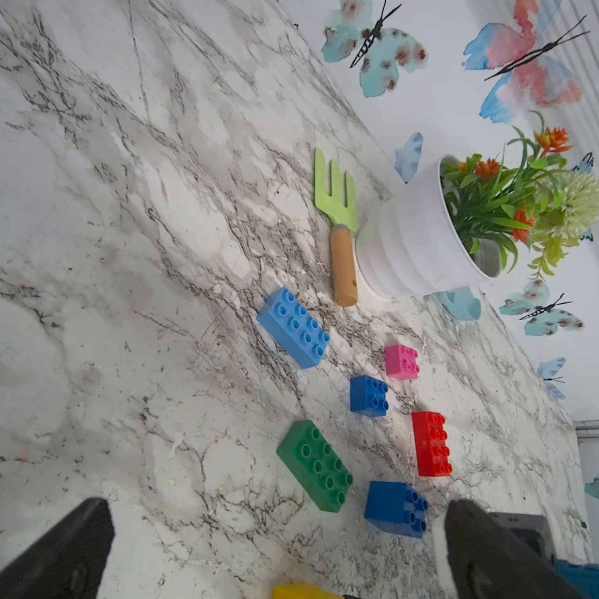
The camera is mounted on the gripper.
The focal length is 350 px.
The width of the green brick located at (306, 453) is 3.5 cm.
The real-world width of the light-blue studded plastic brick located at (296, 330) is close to 3.5 cm.
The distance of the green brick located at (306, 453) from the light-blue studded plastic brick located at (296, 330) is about 9.0 cm.
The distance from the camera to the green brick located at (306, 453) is 26.3 cm.
